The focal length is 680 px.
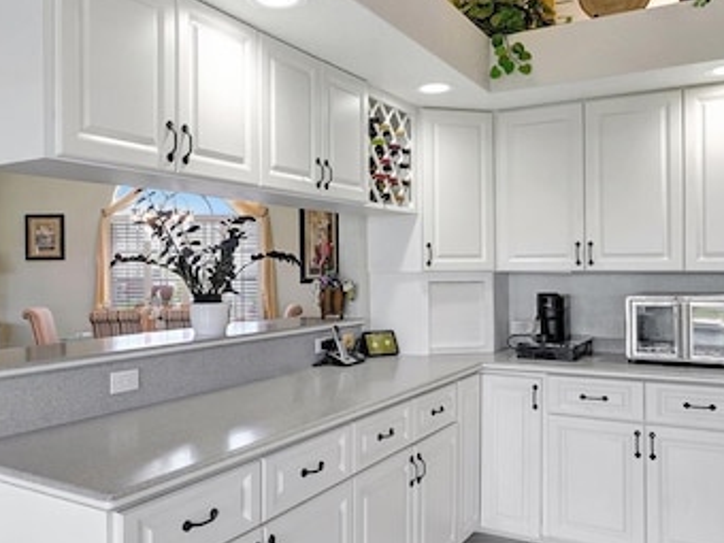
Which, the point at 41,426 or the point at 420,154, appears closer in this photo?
the point at 41,426

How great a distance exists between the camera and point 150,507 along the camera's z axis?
1415 mm

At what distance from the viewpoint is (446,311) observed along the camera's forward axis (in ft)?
12.6

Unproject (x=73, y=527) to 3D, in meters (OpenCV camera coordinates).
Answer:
(-0.62, 0.55, 1.40)

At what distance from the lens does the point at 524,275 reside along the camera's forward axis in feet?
13.3

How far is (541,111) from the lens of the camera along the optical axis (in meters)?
3.71

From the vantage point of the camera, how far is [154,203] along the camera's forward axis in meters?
8.34

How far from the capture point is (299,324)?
3.33 metres

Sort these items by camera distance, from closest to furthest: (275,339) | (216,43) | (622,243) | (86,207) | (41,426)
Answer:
(41,426), (216,43), (275,339), (622,243), (86,207)

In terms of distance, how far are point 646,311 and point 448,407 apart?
1161 mm

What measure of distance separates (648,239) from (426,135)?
124 cm

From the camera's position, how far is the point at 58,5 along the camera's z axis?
1.77m

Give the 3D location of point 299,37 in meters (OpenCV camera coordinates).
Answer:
(-0.25, -0.89, 2.62)

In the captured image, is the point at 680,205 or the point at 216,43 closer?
the point at 216,43

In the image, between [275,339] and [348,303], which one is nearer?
[275,339]

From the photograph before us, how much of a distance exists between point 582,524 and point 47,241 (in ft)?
23.2

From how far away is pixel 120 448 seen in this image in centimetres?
172

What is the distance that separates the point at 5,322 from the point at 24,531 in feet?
23.8

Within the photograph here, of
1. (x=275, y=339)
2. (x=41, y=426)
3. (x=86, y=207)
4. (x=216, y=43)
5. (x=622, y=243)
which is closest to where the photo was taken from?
(x=41, y=426)

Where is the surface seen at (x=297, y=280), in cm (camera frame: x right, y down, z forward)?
(-83, 12, 849)

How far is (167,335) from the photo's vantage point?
2733mm

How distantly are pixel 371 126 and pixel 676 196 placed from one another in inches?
59.3

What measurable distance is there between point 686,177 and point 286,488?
254 centimetres
